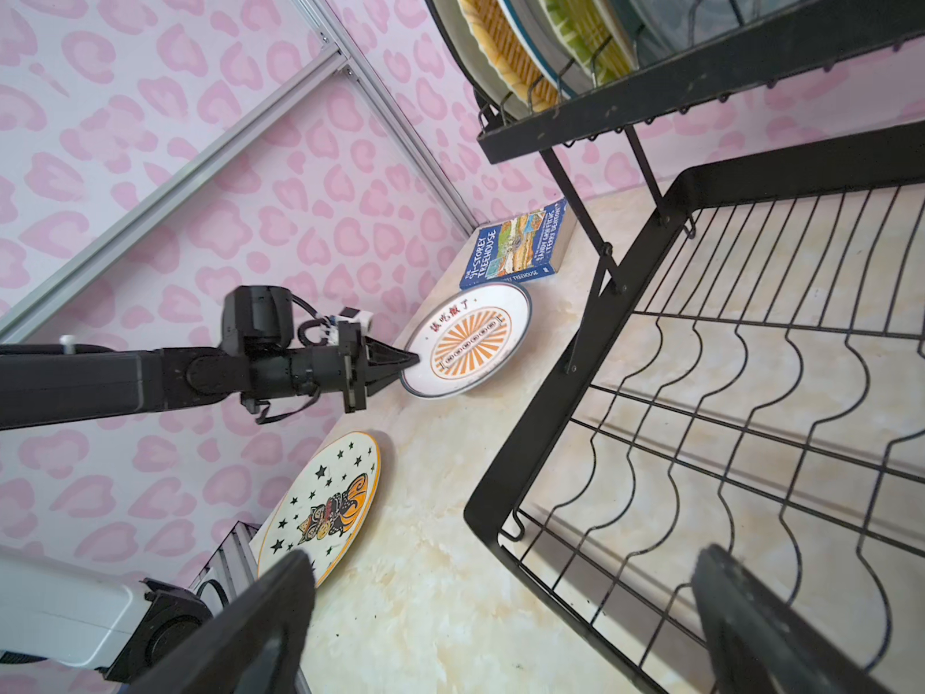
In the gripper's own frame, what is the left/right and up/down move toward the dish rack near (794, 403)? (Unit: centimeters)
21.8 right and 7.3 down
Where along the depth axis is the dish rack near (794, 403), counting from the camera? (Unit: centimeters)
28.3
